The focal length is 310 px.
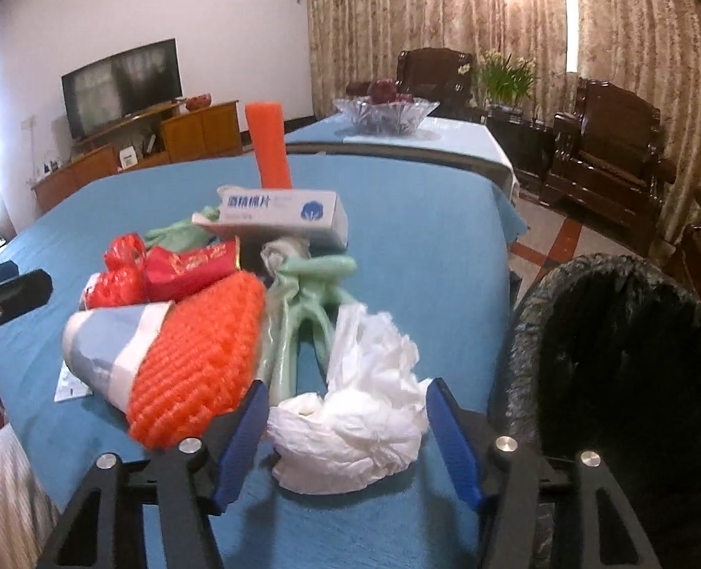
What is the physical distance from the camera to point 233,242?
219 millimetres

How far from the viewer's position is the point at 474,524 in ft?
0.319

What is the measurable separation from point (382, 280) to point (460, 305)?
6.2 centimetres

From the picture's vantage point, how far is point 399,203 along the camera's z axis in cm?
34.8

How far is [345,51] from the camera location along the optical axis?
2.784 metres

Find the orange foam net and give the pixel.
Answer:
[197, 369]

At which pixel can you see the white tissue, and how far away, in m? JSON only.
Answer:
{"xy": [353, 429], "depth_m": 0.107}

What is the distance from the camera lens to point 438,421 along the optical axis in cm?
9.7

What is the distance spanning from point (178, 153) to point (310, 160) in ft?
8.242

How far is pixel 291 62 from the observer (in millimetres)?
3013

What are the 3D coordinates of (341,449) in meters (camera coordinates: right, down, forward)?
(-0.003, 0.062, 0.104)

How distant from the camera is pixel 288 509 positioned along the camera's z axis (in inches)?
4.29

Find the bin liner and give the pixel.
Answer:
[649, 364]

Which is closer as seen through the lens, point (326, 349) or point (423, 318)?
point (326, 349)

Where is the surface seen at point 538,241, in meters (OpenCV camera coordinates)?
(0.869, -0.210, 1.233)

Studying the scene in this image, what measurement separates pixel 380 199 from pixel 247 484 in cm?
32.1

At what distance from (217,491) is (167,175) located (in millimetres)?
702

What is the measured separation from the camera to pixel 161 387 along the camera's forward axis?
0.118 meters

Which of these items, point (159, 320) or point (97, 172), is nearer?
point (159, 320)

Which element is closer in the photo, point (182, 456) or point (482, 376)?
point (182, 456)
